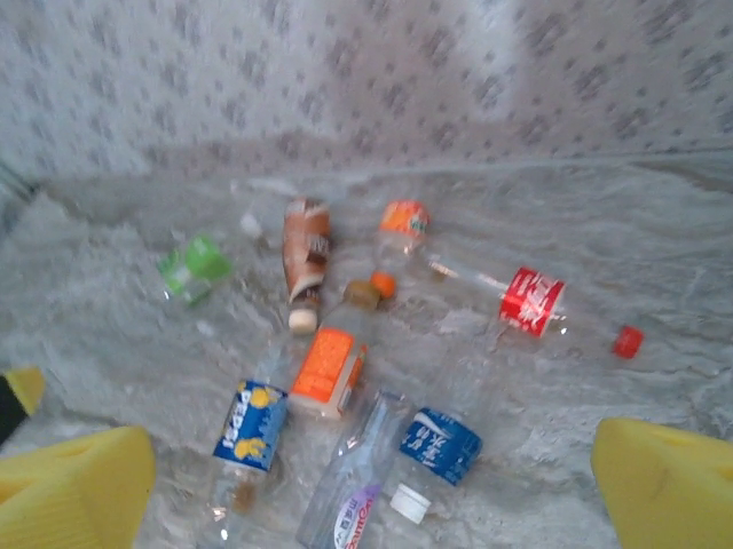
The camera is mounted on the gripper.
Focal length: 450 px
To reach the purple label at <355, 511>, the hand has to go left.
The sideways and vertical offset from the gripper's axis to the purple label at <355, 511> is 1.1 centimetres left and 27.1 centimetres down.
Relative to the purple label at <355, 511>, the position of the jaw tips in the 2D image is higher.
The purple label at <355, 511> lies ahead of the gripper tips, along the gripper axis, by 18.6 centimetres.
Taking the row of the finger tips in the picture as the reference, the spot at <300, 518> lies below it.
